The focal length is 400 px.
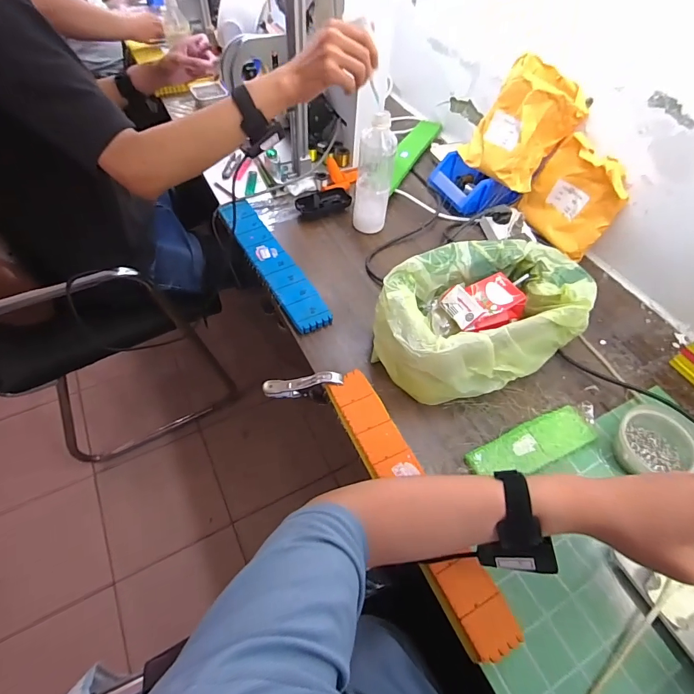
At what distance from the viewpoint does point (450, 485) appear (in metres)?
0.370

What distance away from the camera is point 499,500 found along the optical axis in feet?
1.146

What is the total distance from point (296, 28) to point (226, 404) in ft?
3.073

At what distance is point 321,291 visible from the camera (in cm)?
68.9

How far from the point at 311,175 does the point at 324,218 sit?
0.112 m

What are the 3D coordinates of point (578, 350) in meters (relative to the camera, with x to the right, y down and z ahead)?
(0.367, 0.005, 0.630)

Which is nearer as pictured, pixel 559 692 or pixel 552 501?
pixel 552 501

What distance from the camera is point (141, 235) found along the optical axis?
82.6cm

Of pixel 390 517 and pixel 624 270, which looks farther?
pixel 624 270

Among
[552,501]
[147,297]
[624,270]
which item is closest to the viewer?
[552,501]

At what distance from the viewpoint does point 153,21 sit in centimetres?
111.7

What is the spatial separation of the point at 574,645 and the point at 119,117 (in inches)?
33.71

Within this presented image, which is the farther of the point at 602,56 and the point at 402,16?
the point at 402,16

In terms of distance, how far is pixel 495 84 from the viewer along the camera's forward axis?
2.711 feet

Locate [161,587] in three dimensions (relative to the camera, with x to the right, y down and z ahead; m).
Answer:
(-0.458, 0.593, 0.983)

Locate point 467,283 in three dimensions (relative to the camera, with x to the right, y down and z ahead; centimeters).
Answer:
(18.4, -9.8, 60.7)

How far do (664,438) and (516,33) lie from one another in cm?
85.2

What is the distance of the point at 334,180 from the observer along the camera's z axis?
2.759 feet

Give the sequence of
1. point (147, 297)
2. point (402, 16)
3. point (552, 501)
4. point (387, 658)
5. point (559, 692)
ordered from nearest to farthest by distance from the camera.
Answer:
1. point (552, 501)
2. point (559, 692)
3. point (387, 658)
4. point (147, 297)
5. point (402, 16)

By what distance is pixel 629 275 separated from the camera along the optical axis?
2.324 feet

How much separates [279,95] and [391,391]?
0.440 meters

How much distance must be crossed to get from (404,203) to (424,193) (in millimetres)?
60

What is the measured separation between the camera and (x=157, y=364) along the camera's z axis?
4.394 feet
